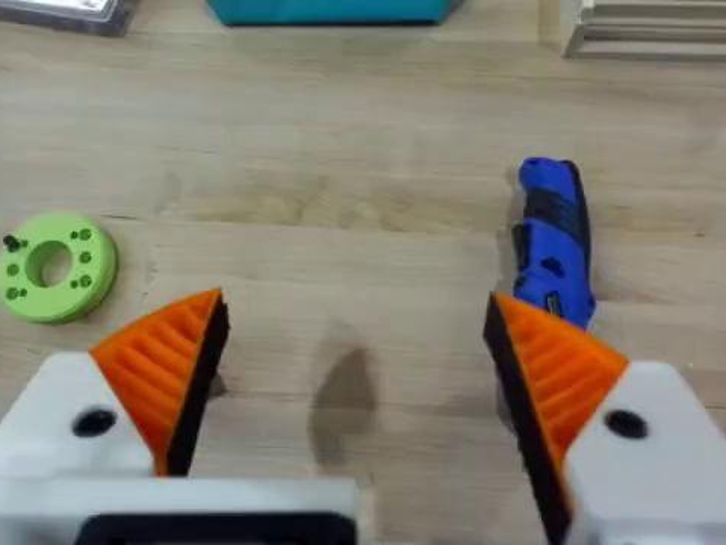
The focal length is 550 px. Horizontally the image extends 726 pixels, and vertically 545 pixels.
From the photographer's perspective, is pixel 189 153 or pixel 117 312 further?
pixel 189 153

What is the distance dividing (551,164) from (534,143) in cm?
5.1

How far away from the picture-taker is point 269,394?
40.9cm

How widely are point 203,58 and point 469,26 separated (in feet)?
0.796

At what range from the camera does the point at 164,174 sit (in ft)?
1.526

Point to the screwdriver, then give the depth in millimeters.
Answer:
(554, 241), 396 millimeters

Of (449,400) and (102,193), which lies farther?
(102,193)

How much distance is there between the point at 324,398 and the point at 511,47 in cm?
34.1

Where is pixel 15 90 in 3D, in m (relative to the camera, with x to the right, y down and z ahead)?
(-0.319, -0.168, 0.496)

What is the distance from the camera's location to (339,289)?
43.0 cm

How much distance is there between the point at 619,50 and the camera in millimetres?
469

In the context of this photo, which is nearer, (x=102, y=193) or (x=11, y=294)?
(x=11, y=294)

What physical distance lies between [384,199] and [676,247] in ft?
0.744

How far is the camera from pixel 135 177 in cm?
46.5

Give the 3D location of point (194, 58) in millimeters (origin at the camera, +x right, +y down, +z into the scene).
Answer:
(-154, -196, 498)

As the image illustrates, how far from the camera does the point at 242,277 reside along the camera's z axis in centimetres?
43.6

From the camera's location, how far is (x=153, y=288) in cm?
43.6

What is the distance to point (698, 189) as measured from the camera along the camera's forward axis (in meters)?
0.442
